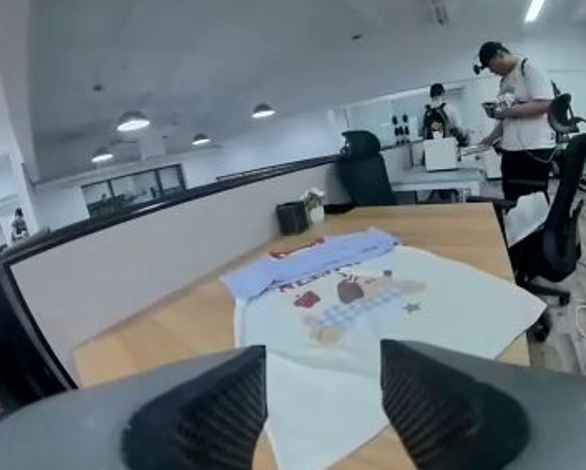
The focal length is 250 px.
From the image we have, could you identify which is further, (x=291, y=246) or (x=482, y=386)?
(x=291, y=246)

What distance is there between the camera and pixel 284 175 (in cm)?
107.6

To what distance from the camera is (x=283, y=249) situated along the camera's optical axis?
2.811 feet

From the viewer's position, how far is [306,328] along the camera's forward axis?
0.43m

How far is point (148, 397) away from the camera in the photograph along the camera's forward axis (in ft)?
0.18

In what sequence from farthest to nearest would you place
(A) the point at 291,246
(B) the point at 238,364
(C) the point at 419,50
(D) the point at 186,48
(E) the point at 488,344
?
(C) the point at 419,50, (D) the point at 186,48, (A) the point at 291,246, (E) the point at 488,344, (B) the point at 238,364

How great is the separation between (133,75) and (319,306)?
5.45 metres

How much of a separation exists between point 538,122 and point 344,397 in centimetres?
195.3

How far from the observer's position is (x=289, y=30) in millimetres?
3855

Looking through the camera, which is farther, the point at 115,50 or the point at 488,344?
the point at 115,50

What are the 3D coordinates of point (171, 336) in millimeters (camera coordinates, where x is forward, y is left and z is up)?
(487, 255, -211)

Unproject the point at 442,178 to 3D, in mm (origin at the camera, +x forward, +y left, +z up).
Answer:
(1619, -1094, 414)

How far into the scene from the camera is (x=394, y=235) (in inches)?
29.97

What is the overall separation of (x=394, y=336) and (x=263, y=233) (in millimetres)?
700

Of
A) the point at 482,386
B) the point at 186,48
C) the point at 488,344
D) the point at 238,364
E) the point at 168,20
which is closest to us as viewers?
the point at 482,386

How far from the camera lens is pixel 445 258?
528 millimetres

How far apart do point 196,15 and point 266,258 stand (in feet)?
13.55

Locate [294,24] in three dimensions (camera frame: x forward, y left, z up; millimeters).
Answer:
(3682, 56, 3795)

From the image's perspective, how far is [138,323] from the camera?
55.6 centimetres

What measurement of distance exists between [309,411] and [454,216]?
2.662ft

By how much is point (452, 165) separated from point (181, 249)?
2.06 m

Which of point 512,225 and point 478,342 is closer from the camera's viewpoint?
point 478,342

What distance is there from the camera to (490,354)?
260mm
